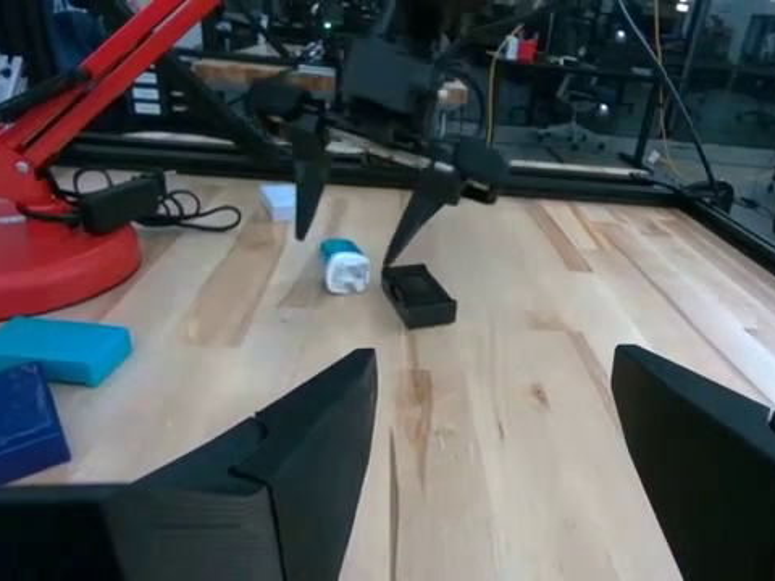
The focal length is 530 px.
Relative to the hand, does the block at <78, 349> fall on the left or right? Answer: left
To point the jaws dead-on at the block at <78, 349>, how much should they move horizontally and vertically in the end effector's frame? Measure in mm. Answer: left by 205, down by 67
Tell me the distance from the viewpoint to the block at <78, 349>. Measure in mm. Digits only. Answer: 266
